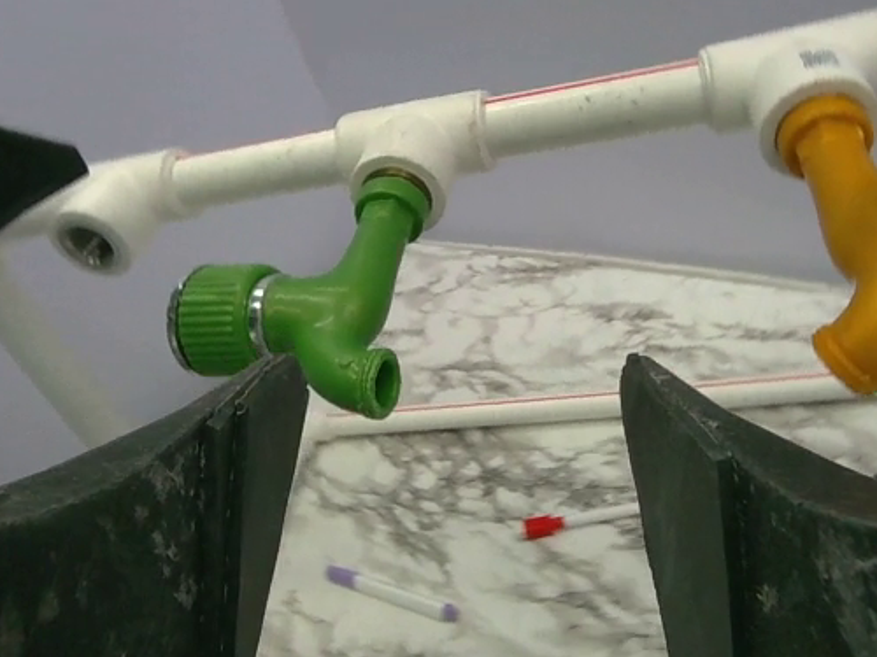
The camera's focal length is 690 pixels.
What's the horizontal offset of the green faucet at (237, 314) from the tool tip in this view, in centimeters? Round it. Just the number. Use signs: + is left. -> 7
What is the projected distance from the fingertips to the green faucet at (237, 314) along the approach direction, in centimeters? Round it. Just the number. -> 5
